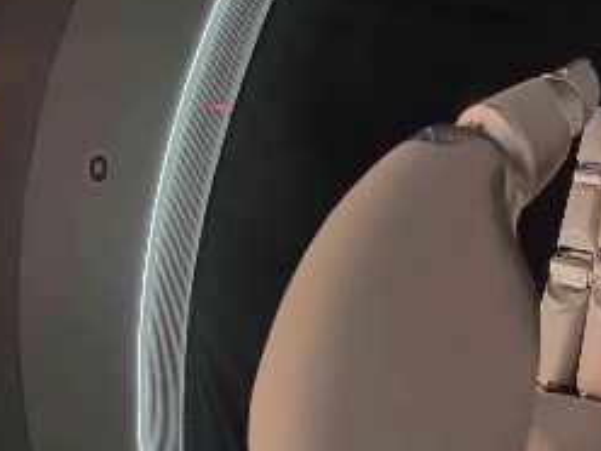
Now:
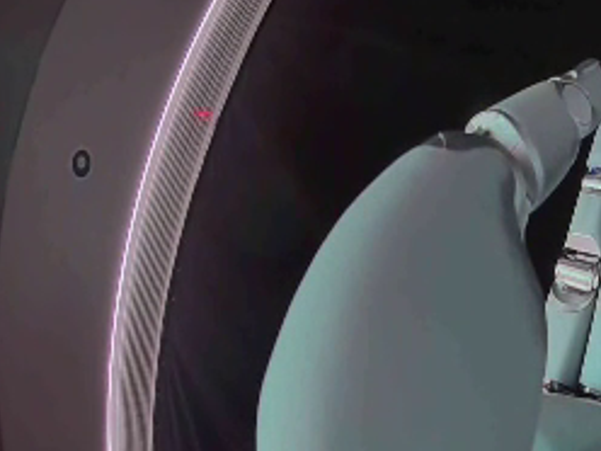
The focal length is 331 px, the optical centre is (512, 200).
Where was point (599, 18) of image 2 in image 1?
out of view
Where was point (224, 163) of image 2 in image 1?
[241, 153]
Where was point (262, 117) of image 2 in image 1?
[277, 103]
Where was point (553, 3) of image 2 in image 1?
out of view
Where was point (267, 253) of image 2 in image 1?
[290, 236]
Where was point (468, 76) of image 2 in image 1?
[483, 42]
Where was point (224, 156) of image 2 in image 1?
[241, 146]
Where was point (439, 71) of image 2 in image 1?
[453, 40]
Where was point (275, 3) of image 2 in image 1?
out of view
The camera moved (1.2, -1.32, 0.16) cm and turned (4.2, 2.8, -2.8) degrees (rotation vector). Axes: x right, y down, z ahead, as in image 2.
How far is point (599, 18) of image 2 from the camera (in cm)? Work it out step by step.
Same point in image 1: out of view, so can't triangulate
Estimated depth ≈ 82.0 cm
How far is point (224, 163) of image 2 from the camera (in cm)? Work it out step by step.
Same point in image 1: (241, 153)
Lens distortion: too large to triangulate
Estimated depth ≈ 101.2 cm
